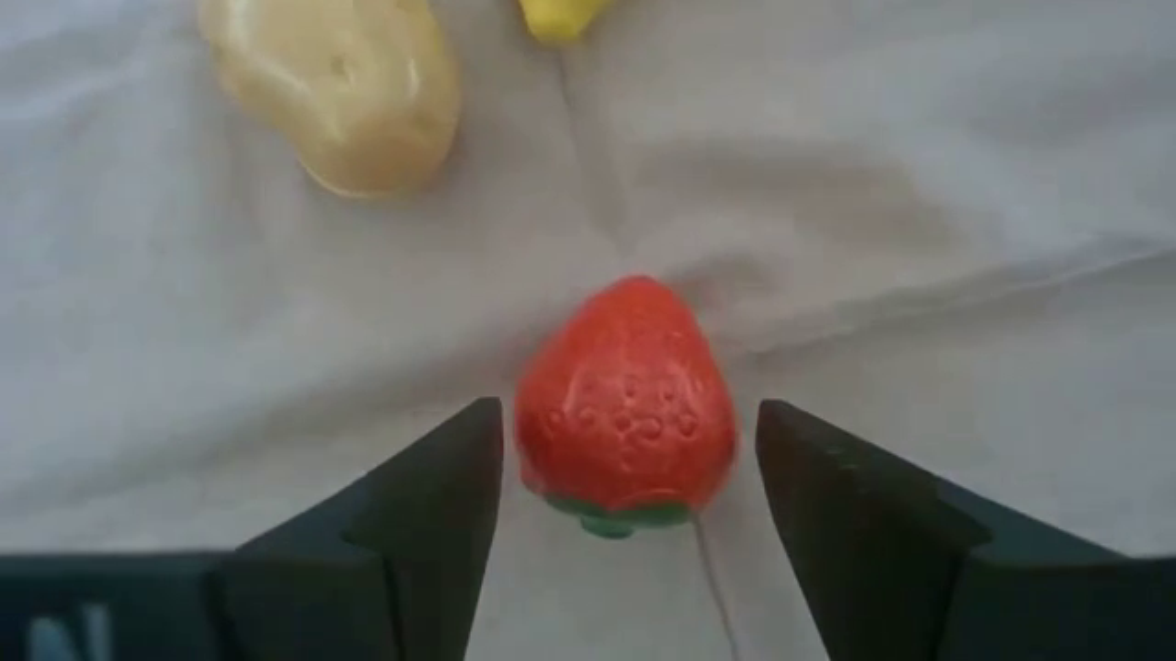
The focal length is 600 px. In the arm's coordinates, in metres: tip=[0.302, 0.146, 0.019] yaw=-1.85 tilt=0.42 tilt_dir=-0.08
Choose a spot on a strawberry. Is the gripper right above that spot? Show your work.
Strawberry: at (627, 410)
Where the gripper would land: (642, 431)
Offset right in the picture ≈ -0.002 m
Offset up in the picture ≈ 0.004 m
Picture right, in the arm's axes = (cos(yaw), sin(yaw)) = (cos(-1.85), sin(-1.85)) = (-0.276, -0.961)
Picture up, in the arm's axes = (-sin(yaw), cos(yaw)) = (0.961, -0.276)
Move = offset right * picture right + offset up * picture up = -0.002 * (-0.276, -0.961) + 0.004 * (0.961, -0.276) = (0.004, 0.001) m
Target = tip + move = (0.302, 0.146) + (0.004, 0.001) = (0.306, 0.147) m
Length of the move = sqrt(0.004^2 + 0.001^2) = 0.004 m
Lined up (within 0.02 m)? 0.004 < 0.02, so yes
